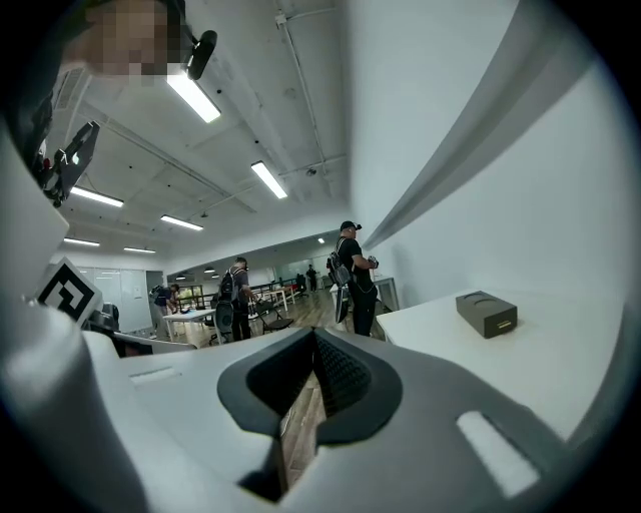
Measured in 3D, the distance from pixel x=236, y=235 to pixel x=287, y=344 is 5.22m.
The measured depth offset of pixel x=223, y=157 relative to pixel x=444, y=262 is 1.42m.
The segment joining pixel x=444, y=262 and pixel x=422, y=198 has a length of 0.52m.
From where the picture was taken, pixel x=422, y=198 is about 1.02m away.
